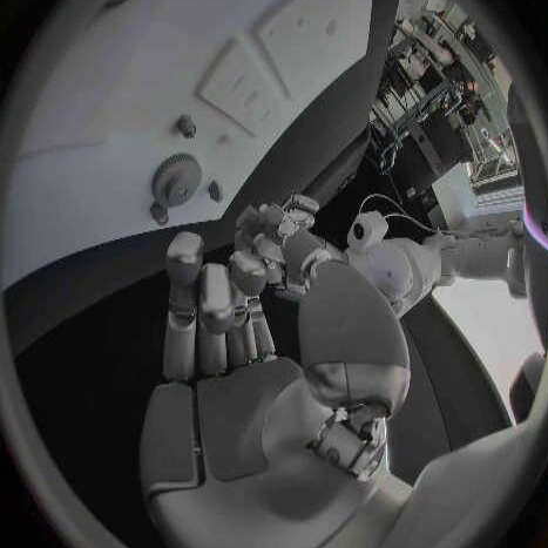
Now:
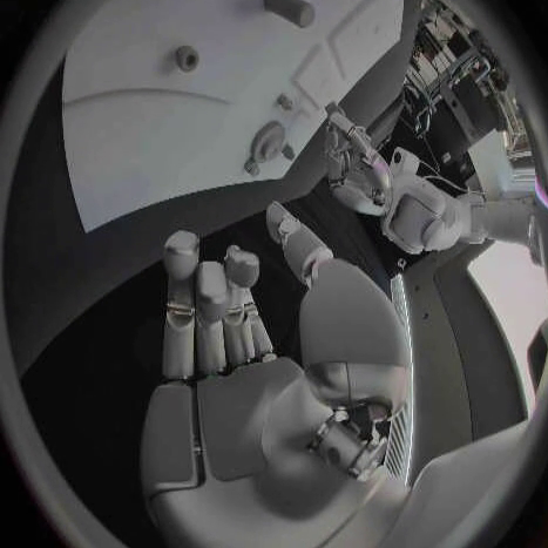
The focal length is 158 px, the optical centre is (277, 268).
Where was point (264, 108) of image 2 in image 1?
[159, 137]
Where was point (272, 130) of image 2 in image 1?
[177, 166]
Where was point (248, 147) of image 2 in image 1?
[148, 189]
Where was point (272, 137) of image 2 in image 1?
[179, 175]
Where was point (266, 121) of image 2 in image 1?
[167, 154]
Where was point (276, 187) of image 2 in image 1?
[215, 228]
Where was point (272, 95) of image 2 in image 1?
[169, 119]
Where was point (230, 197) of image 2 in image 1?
[147, 245]
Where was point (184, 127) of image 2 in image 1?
[51, 180]
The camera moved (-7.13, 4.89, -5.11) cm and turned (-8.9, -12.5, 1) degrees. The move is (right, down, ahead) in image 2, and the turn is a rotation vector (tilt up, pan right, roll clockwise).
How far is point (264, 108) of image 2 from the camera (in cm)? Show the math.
In image 1: (159, 137)
Lens distortion: too large to triangulate
Depth ≈ 15.7 cm
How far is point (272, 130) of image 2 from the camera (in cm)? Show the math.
In image 1: (177, 166)
Lens distortion: too large to triangulate
Depth ≈ 18.7 cm
